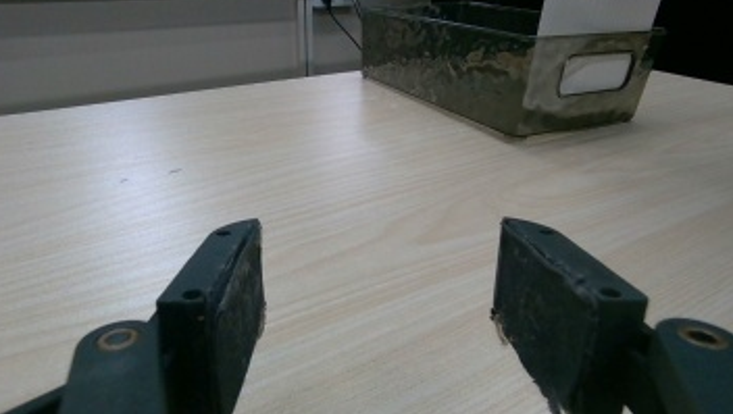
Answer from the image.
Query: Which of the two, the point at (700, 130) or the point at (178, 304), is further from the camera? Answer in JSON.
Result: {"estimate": "point at (700, 130)"}
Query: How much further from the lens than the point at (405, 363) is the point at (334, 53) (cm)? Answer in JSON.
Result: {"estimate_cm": 158}
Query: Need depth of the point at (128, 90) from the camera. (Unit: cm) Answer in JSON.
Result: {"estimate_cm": 142}
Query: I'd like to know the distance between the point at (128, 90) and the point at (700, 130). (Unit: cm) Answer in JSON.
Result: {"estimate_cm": 149}
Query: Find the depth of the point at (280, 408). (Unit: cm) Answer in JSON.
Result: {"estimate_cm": 15}
